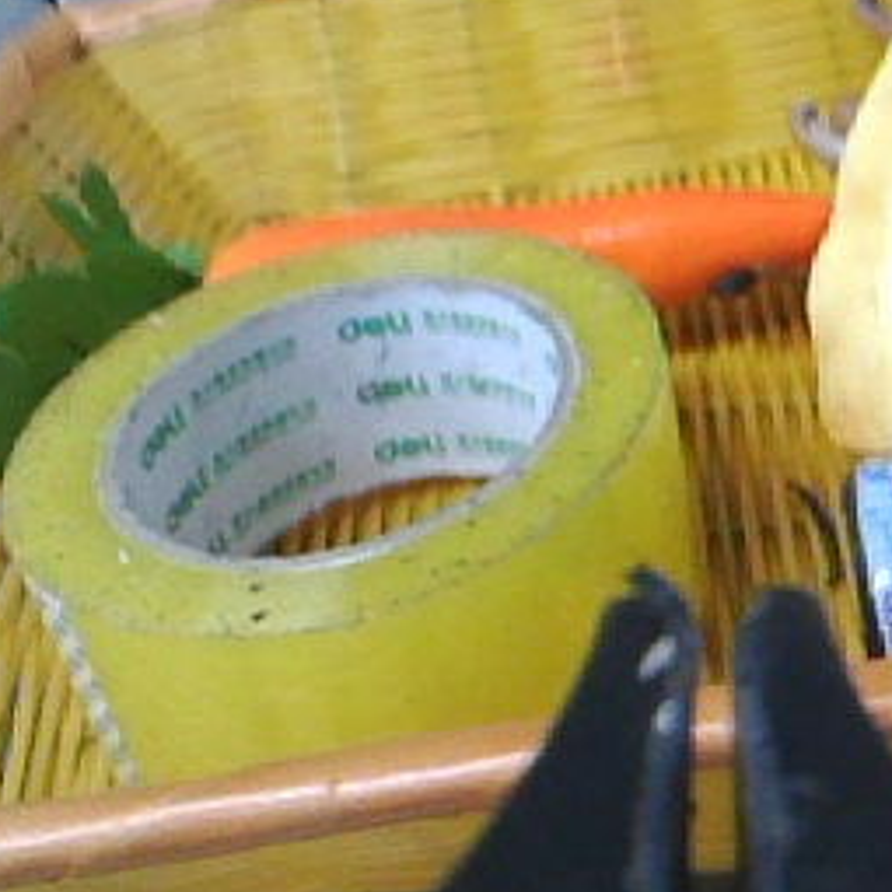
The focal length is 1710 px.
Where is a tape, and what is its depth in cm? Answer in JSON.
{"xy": [323, 379], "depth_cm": 33.6}
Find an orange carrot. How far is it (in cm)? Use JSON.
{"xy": [690, 246], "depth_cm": 36.3}
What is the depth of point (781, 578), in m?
0.31
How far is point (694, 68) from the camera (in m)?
0.44
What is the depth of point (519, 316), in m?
0.32
